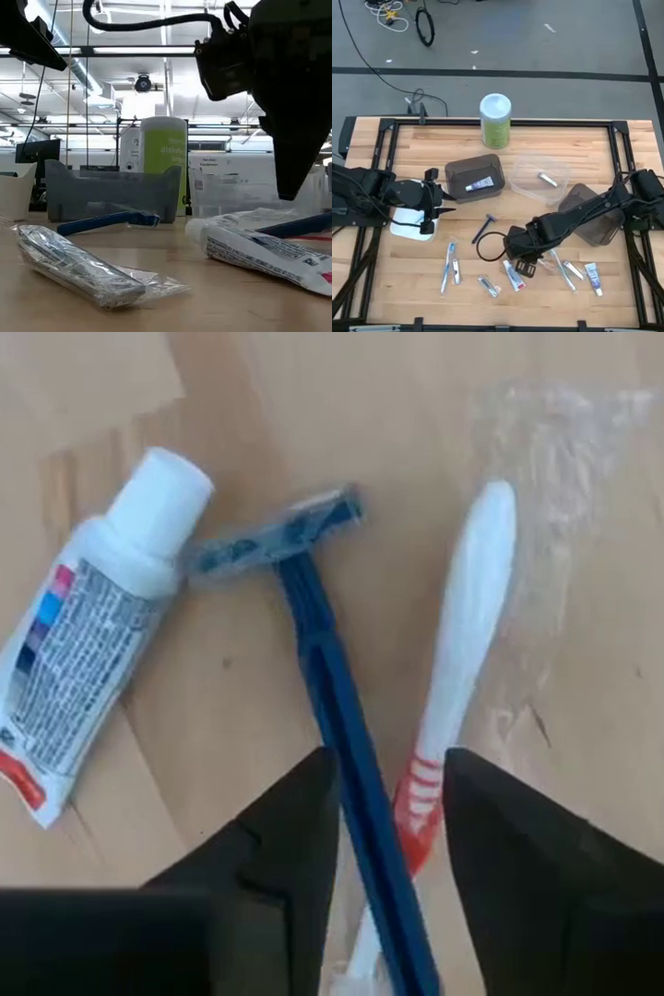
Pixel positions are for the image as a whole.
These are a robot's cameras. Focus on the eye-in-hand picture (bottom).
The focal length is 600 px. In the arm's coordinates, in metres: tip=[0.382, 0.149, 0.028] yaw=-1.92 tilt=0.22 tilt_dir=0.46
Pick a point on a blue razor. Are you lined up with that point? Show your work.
Blue razor: at (322, 648)
Spot straight below the gripper: (412, 722)
Offset right in the image: about -0.020 m
Offset up in the image: about 0.017 m
Image right, in the arm's axes = (cos(yaw), sin(yaw)) = (cos(-1.92), sin(-1.92)) = (-0.342, -0.940)
Image up, in the arm's axes = (-sin(yaw), cos(yaw)) = (0.940, -0.342)
Move = offset right * image right + offset up * image up = -0.020 * (-0.342, -0.940) + 0.017 * (0.940, -0.342) = (0.023, 0.013) m
Target = tip + move = (0.382, 0.149) + (0.023, 0.013) = (0.405, 0.162) m
Distance to move = sqrt(0.023^2 + 0.013^2) = 0.026 m
Lined up (within 0.02 m)? 0.026 >= 0.02, so no
